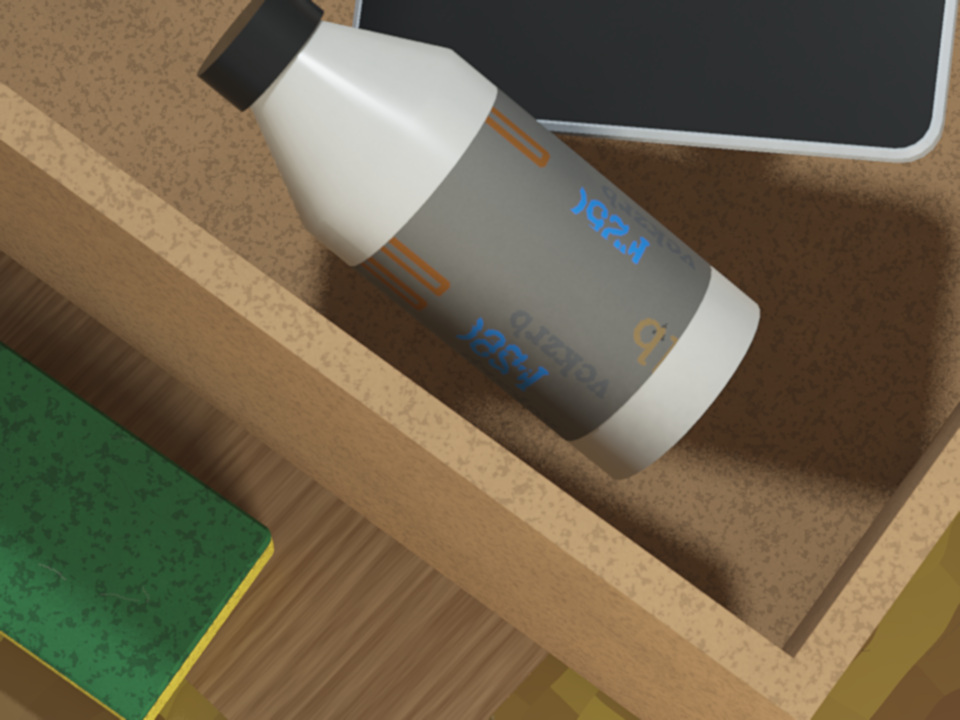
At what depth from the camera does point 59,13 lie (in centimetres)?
95.1

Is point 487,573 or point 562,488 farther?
point 562,488

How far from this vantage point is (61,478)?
903 mm

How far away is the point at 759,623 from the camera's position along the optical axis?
3.025 feet

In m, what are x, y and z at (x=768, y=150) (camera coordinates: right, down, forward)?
(0.067, -0.049, 0.802)

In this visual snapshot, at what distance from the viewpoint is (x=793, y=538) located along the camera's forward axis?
0.927 metres

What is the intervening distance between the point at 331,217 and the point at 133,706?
0.578 ft

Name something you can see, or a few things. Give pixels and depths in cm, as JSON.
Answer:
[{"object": "bottle", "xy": [488, 230], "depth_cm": 77.3}]

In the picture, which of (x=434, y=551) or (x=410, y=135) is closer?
(x=410, y=135)

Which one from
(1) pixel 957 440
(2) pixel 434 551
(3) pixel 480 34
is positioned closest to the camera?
(1) pixel 957 440

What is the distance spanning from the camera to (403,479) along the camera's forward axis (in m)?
0.821

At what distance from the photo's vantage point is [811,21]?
79.9 centimetres

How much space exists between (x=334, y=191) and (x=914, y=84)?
136mm

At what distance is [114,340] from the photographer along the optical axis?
93.6 centimetres

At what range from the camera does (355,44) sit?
779 mm

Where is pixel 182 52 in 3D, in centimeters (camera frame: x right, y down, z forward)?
(-8.2, -8.5, 95.0)

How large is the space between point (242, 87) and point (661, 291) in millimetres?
106

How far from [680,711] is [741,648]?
10.7 centimetres
